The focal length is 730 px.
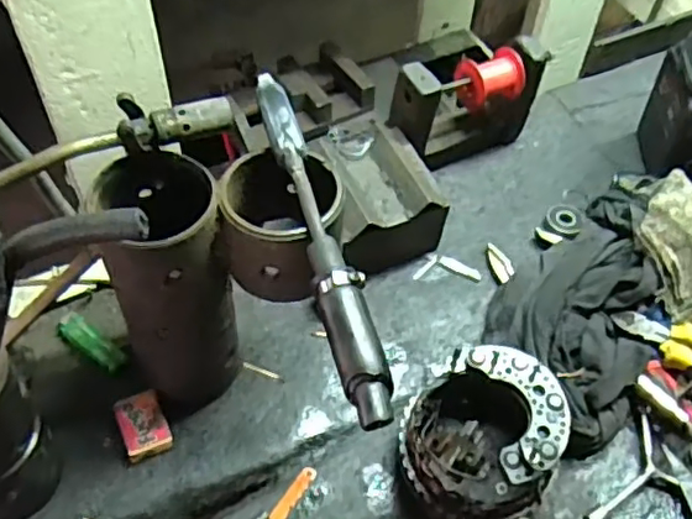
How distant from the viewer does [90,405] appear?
0.634 m

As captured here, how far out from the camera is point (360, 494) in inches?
24.48

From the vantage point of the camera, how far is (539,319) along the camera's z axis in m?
0.653

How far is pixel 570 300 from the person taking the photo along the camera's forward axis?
2.189 ft

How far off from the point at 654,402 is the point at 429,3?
0.903 metres

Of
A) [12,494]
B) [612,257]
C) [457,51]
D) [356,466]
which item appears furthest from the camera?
[457,51]

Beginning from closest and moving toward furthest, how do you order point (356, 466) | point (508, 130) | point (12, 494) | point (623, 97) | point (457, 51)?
point (12, 494), point (356, 466), point (508, 130), point (623, 97), point (457, 51)

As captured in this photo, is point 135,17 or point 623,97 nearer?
point 135,17

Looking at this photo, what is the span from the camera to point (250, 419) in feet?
2.144

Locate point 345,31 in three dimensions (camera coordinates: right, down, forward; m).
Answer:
(-0.002, -0.665, 2.118)

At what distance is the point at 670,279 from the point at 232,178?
0.410 meters

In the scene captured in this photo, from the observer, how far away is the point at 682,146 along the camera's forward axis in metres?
0.763

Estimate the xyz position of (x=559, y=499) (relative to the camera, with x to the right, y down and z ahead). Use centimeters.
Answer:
(18.5, 20.8, 63.0)

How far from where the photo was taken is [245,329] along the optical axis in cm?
70.3

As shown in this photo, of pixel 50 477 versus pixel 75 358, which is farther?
pixel 75 358

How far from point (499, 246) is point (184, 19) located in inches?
60.26

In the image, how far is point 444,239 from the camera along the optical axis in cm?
78.6

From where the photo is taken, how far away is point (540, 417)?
1.776 ft

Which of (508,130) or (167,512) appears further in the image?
(508,130)

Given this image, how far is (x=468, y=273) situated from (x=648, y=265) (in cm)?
17.4

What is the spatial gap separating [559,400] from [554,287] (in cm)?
14.6

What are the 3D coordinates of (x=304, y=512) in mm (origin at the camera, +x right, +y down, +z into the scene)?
(-35, 213, 613)

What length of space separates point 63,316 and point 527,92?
53.9 cm
